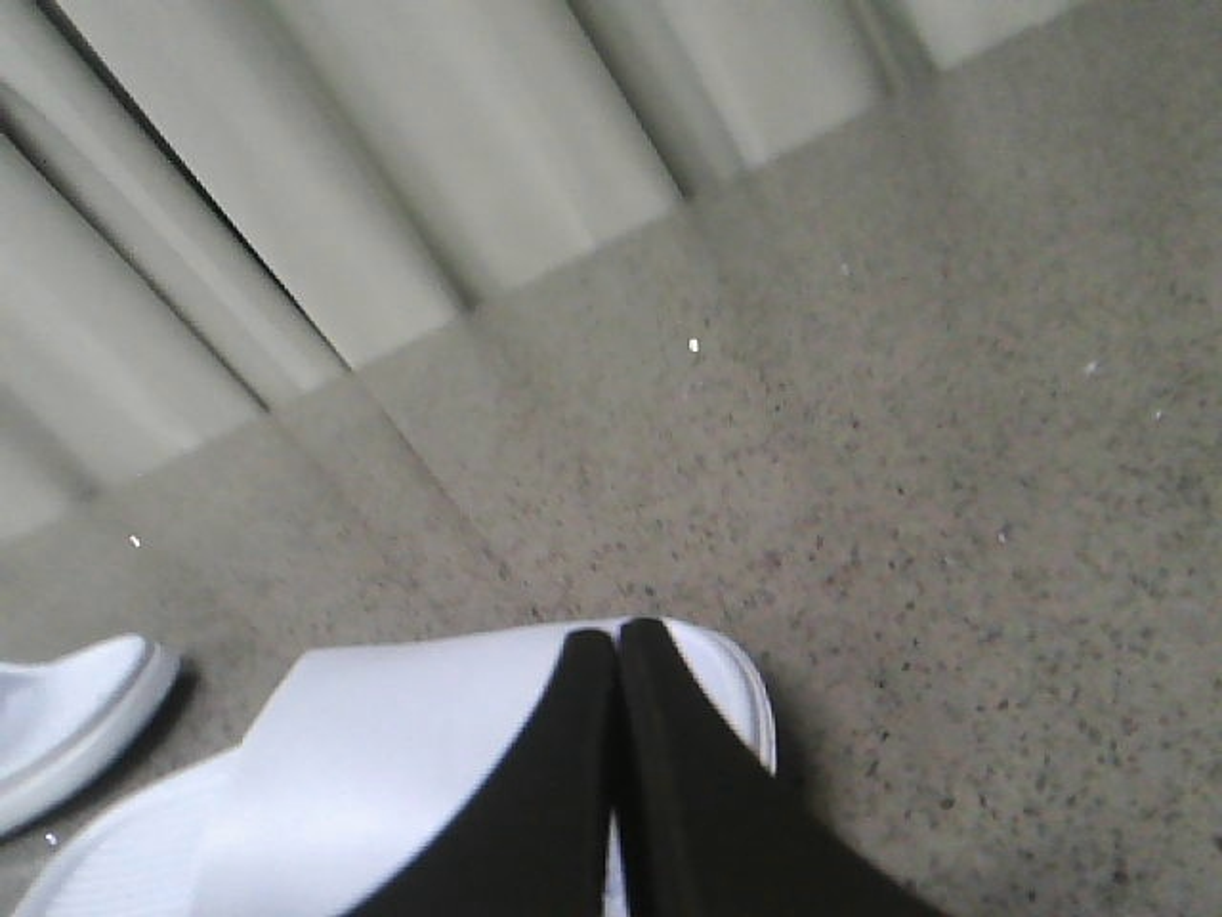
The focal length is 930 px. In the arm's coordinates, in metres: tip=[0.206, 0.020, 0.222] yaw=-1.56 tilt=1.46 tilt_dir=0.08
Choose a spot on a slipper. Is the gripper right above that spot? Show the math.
Slipper: at (350, 803)
Spot straight below the gripper: below the image
Error right in the image ≈ -0.095 m
Error up in the image ≈ 0.060 m
Image right, in the arm's axes = (cos(yaw), sin(yaw)) = (cos(-1.56), sin(-1.56)) = (0.011, -1.000)
Image up, in the arm's axes = (-sin(yaw), cos(yaw)) = (1.000, 0.011)
Move = error right × image right + error up × image up = -0.095 × (0.011, -1.000) + 0.060 × (1.000, 0.011) = (0.059, 0.096) m
Goal = tip + move = (0.206, 0.020) + (0.059, 0.096) = (0.265, 0.116) m
Length of the move = √(0.059² + 0.096²) = 0.113 m
Lined up (within 0.02 m)? 0.113 ≥ 0.02, so no
